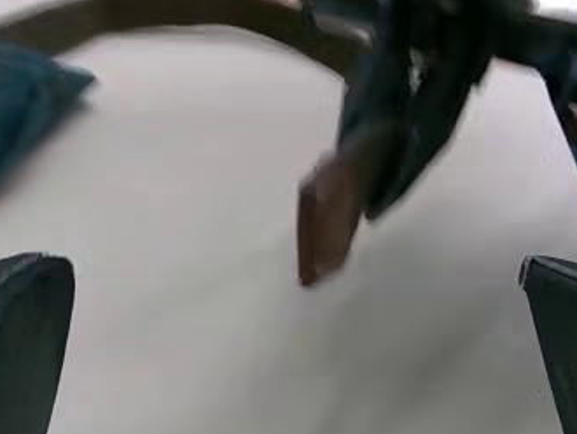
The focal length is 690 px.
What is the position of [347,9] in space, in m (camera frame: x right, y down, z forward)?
(0.023, -0.083, 0.283)

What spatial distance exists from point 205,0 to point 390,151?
305mm

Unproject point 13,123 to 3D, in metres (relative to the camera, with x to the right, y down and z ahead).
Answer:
(-0.126, -0.043, 0.311)

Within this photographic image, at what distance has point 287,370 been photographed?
0.789 ft

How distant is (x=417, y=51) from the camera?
0.833 ft

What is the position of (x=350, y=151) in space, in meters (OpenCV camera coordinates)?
(0.020, -0.021, 0.224)

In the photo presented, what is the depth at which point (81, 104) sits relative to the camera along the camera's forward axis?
37.1cm

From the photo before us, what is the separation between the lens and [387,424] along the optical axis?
23.0 centimetres

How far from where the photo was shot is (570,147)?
0.494 m

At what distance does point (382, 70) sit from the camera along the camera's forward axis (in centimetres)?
24.9

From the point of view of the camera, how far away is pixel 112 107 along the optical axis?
1.236 feet

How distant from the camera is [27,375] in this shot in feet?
0.252

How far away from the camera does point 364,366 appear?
250mm
